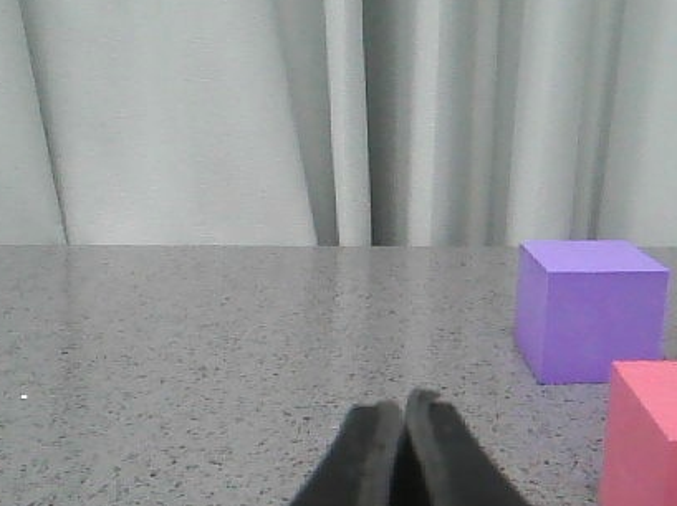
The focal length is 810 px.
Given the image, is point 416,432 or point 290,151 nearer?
point 416,432

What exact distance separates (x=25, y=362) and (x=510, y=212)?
1.308 feet

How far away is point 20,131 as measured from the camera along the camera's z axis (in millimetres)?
640

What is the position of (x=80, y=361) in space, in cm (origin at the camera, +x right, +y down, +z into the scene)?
(-13.5, 5.7, 44.1)

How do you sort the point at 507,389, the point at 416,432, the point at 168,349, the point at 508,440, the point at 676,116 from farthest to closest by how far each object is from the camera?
the point at 676,116, the point at 168,349, the point at 507,389, the point at 508,440, the point at 416,432

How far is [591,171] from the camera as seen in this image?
68.3cm

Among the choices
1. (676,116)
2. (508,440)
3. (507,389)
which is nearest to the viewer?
(508,440)

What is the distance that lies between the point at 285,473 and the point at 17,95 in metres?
0.43

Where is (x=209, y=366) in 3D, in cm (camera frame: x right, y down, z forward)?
(-6.7, 5.9, 43.1)

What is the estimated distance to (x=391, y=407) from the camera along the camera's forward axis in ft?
0.39

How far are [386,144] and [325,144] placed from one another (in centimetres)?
5.0

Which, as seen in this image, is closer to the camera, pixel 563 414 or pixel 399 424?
pixel 399 424

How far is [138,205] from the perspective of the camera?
2.185ft

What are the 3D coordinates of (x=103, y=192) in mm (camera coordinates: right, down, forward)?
(-186, -48, 665)

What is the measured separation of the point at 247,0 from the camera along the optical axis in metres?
0.61

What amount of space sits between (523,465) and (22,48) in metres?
0.49

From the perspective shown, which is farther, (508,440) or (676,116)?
(676,116)

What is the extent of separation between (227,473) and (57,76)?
0.42 m

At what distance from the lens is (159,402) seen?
38.9 centimetres

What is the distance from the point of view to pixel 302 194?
26.11 inches

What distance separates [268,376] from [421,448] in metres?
0.32

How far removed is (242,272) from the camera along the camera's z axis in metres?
0.59

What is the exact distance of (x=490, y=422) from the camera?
14.31 inches
